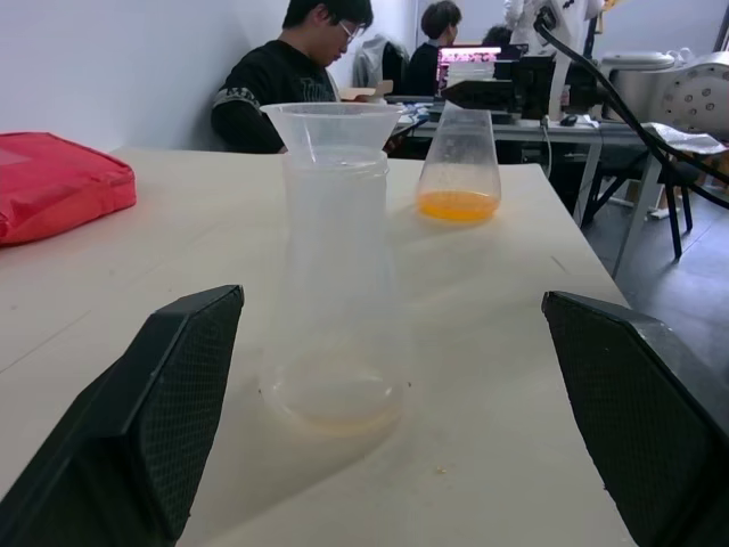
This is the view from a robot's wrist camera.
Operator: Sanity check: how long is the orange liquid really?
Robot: The length of the orange liquid is about 9.0 cm.
